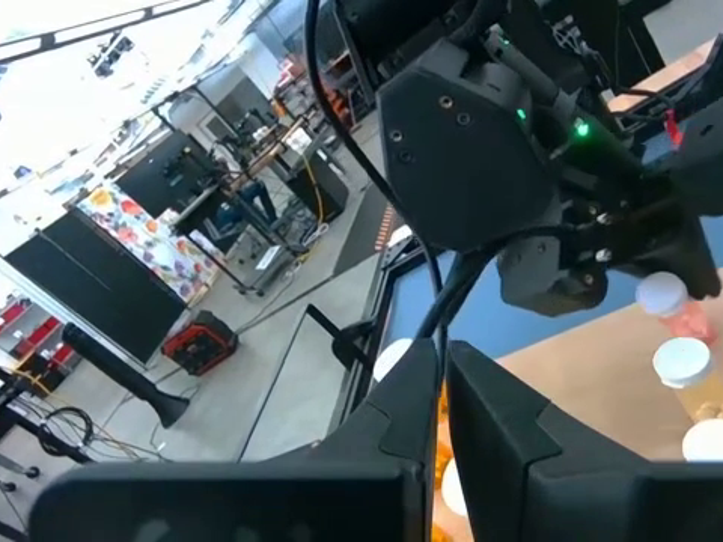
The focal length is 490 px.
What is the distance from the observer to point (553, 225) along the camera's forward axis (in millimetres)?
216

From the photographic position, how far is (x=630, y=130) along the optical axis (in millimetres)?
594

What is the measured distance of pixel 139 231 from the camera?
429.7 cm

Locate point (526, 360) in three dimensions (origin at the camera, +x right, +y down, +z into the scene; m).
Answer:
(0.138, 0.075, 0.398)

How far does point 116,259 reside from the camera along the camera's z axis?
13.620 feet

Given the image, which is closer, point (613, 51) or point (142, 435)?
point (613, 51)

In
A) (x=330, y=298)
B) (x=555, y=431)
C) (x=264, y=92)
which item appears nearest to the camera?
(x=555, y=431)

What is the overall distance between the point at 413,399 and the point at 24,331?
14.863ft

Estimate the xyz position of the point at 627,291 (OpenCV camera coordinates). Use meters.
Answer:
(0.243, 0.019, 0.427)

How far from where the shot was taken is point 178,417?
351.2 cm

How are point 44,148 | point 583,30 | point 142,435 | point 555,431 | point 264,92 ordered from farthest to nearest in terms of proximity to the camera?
point 264,92 → point 44,148 → point 142,435 → point 583,30 → point 555,431

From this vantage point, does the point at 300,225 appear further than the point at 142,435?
Yes

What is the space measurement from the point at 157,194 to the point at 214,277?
1131 millimetres

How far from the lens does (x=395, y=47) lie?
240 mm

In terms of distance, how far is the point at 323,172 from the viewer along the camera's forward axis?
14.173ft

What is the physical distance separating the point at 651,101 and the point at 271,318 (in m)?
3.304

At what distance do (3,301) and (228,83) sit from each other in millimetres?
2455

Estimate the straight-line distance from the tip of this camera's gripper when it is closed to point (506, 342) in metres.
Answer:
0.413

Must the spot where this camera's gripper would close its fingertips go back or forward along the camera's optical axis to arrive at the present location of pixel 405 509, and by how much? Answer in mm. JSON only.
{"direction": "back", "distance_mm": 74}

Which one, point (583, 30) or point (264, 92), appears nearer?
point (583, 30)

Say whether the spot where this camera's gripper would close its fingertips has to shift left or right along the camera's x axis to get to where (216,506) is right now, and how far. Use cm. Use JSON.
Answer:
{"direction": "left", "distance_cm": 2.9}

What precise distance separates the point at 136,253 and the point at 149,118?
3.823 feet

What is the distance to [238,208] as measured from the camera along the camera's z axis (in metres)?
3.990

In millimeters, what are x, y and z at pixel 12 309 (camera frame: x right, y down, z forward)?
(-2586, 288, 3793)

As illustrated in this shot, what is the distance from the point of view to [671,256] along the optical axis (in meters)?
0.256

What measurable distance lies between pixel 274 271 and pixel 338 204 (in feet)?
2.648

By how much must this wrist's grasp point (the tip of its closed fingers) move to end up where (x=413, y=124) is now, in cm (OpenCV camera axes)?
(0.2, -7.8, 8.2)
